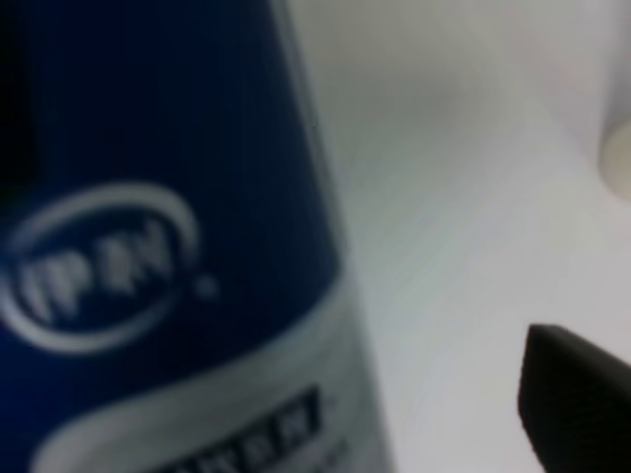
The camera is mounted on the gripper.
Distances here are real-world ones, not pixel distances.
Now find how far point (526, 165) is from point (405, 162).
6.4cm.
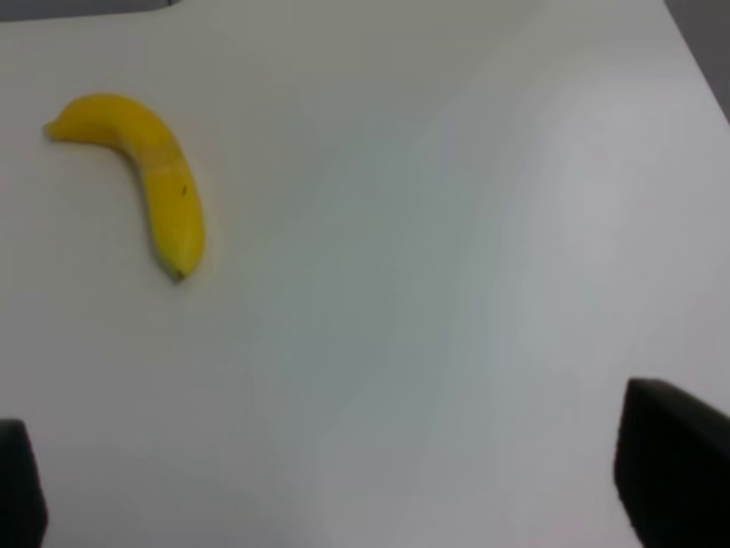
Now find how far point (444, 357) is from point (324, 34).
31.0cm.
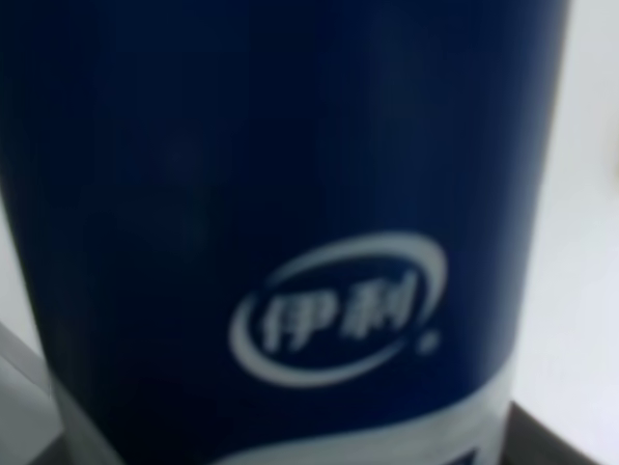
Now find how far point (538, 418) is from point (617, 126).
15.8cm.
